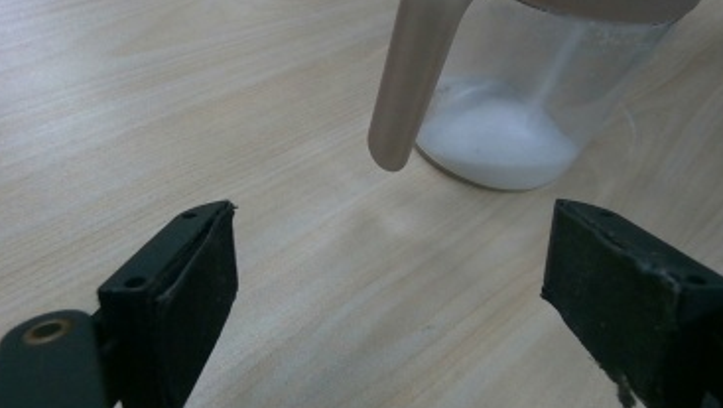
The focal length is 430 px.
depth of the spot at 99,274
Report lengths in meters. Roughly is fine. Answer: The spot at 99,274 sits about 0.13 meters away.
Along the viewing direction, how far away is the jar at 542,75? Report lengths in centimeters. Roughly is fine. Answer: Approximately 13 centimeters.
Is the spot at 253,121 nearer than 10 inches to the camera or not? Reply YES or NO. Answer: YES
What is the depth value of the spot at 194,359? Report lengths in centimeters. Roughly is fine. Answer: It's about 8 centimeters away.
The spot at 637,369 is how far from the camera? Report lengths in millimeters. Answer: 70 millimeters or so.
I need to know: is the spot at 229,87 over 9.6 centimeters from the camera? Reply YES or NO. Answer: YES
